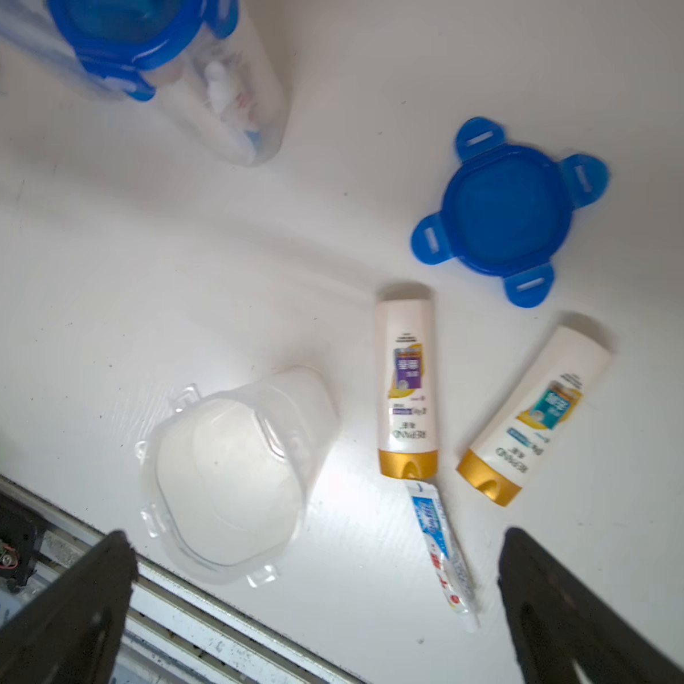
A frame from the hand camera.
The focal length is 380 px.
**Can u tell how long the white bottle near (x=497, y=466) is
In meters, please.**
About 0.119 m

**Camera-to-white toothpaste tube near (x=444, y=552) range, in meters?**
About 0.281 m

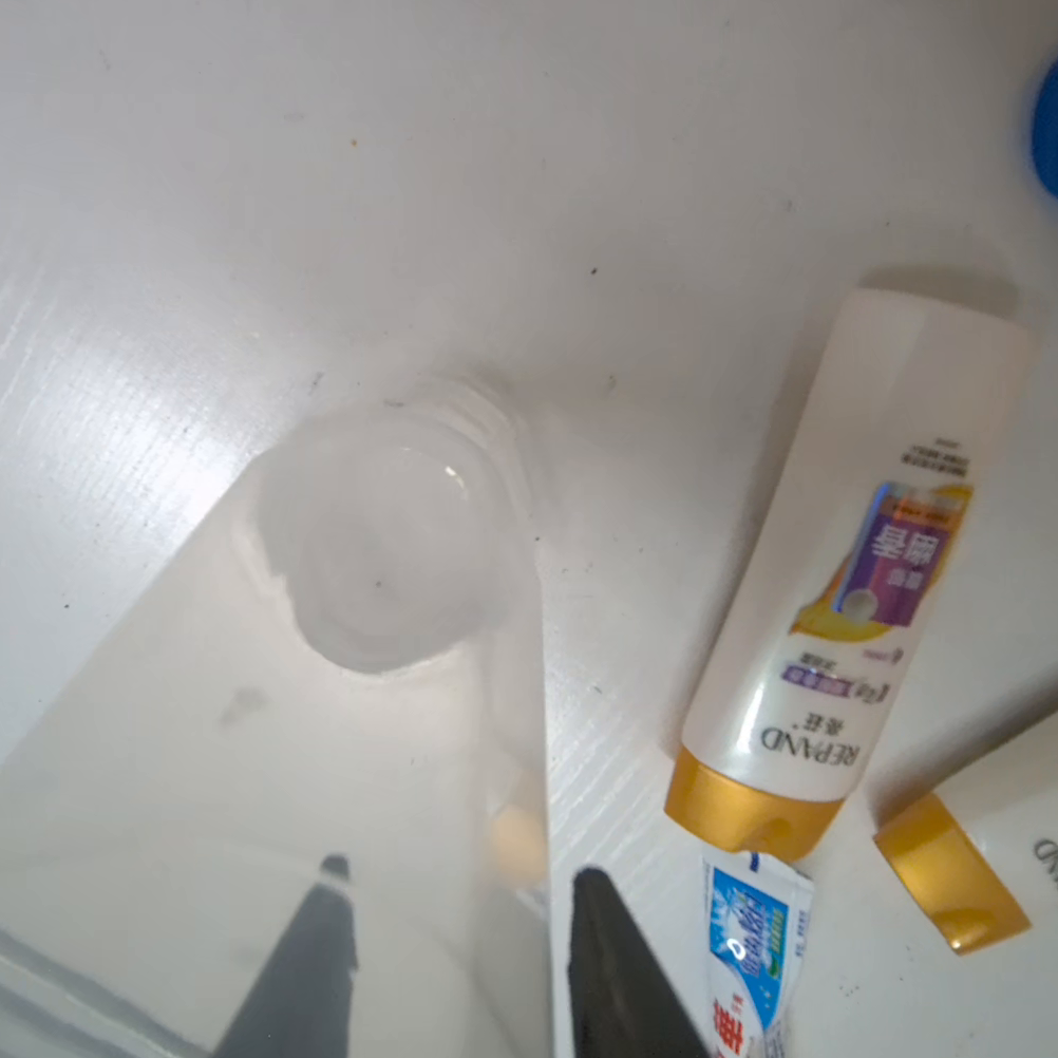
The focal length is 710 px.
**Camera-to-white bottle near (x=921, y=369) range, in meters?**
About 0.140 m

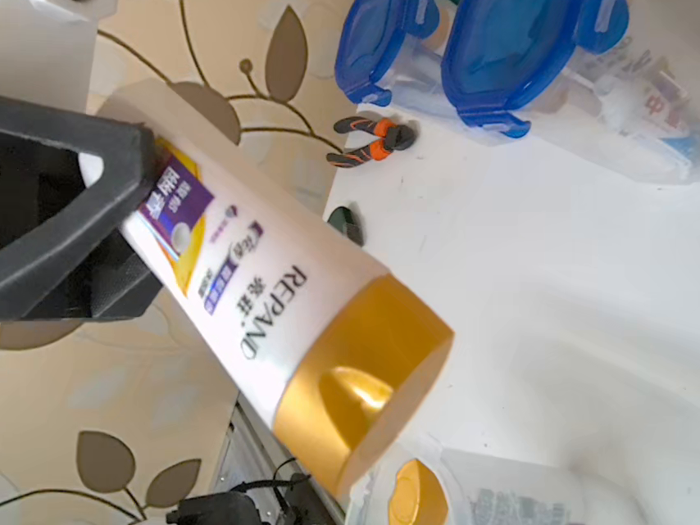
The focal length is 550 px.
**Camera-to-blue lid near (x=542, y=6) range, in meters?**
About 0.234 m

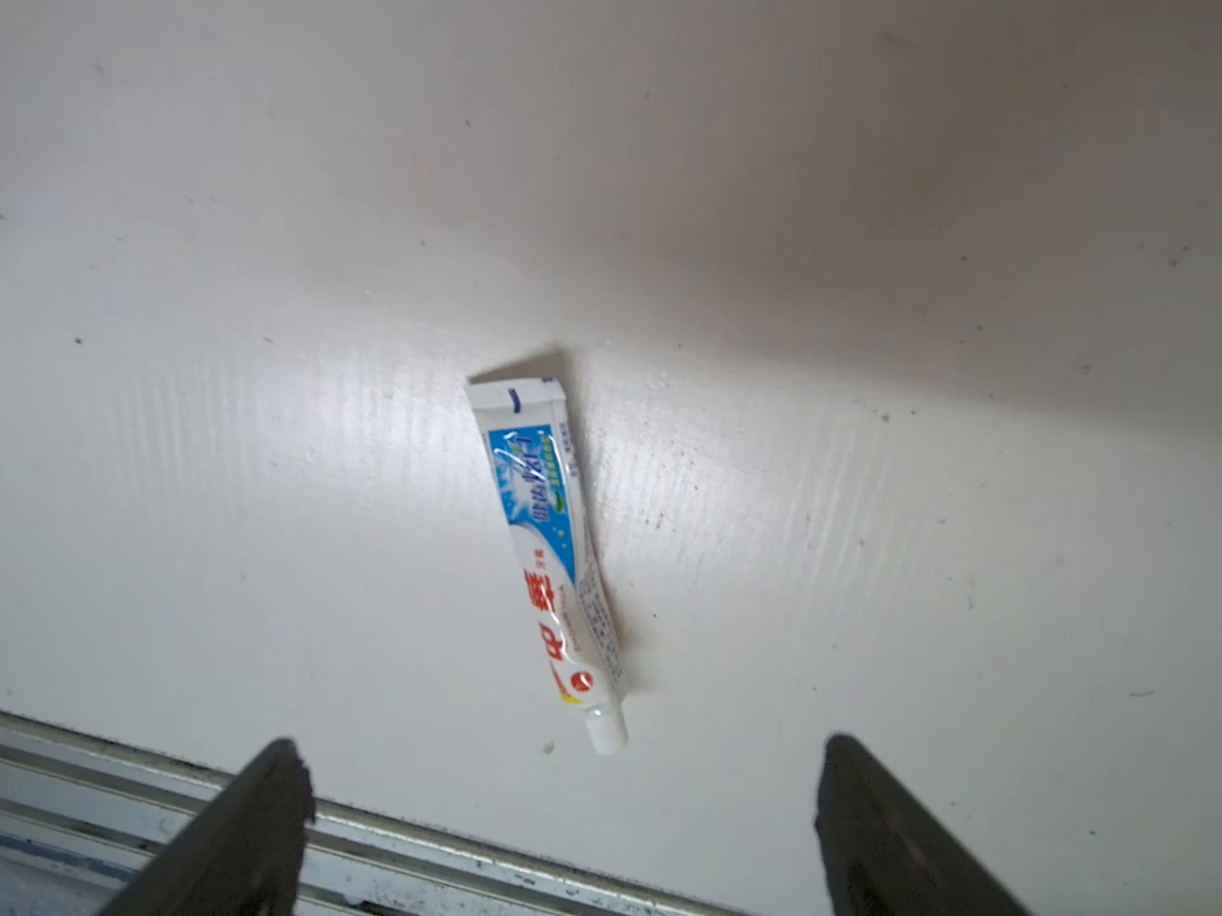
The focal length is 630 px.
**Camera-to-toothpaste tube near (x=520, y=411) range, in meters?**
About 0.170 m

